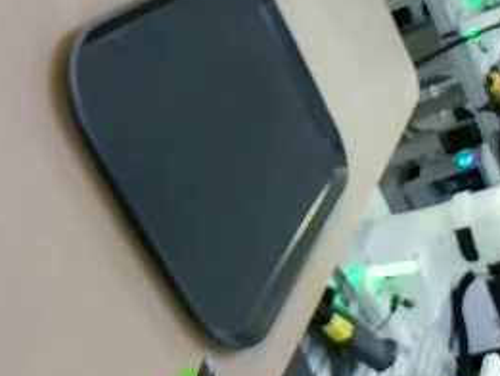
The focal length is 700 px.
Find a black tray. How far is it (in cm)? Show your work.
Location: (207, 127)
Endpoints: (143, 2), (291, 288)
Span in pixels = sqrt((291 - 143)^2 + (288 - 2)^2) = 322 px
Real span: about 26.3 cm
Distance from the camera = focal length * real span / span in pixels = 700 * 26.3 / 322 = 57.2 cm
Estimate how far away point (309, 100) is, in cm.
74.0
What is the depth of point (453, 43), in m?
2.301
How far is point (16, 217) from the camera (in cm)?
36.0
